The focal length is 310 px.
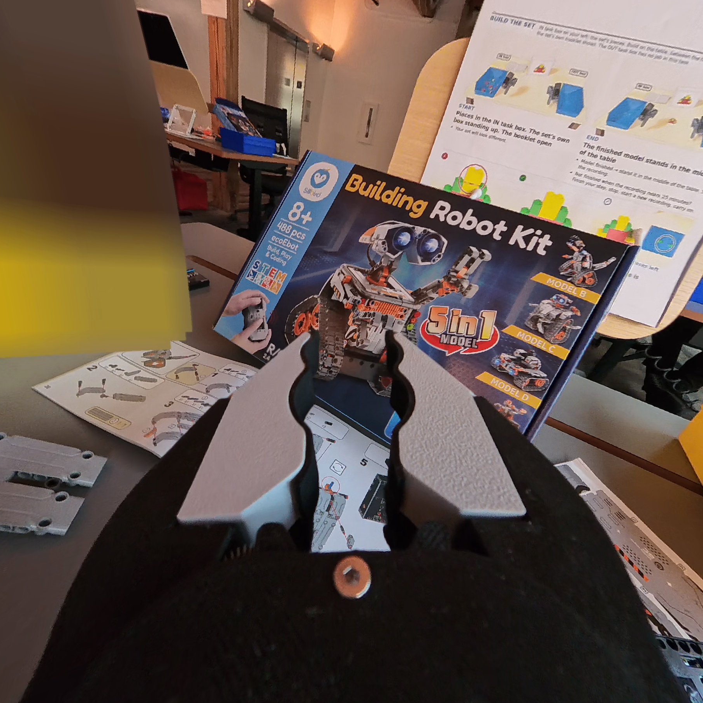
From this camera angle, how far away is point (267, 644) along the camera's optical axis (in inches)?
1.68

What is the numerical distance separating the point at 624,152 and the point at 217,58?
12.072 ft

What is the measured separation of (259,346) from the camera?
12.66 inches

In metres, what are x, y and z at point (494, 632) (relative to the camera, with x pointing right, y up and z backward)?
(0.020, -0.040, -0.043)

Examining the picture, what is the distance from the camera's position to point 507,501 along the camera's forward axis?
2.51 inches

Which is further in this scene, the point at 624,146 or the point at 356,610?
the point at 624,146

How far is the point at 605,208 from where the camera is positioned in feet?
1.042

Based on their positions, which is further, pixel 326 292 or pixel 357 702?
pixel 326 292

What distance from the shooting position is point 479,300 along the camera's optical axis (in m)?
0.257

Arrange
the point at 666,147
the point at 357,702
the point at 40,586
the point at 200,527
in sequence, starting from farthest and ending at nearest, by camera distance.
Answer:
the point at 666,147 → the point at 40,586 → the point at 200,527 → the point at 357,702

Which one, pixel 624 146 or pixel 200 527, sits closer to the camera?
pixel 200 527

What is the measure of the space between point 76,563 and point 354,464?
0.616 ft

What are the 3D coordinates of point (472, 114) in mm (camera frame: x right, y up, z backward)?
(128, 251, -335)

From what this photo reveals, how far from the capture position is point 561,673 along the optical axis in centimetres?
3.9

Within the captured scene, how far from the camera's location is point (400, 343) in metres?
0.121

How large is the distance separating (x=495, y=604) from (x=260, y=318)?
0.312m

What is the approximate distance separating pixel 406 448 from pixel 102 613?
62 mm

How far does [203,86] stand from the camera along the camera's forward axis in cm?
499.2

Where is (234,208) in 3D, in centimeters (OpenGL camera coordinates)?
(-124.9, 153.5, -342.0)

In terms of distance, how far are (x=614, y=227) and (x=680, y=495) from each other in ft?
0.958

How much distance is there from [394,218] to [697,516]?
0.423 m

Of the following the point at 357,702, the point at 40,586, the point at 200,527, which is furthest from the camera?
the point at 40,586

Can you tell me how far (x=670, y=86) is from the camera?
0.948ft
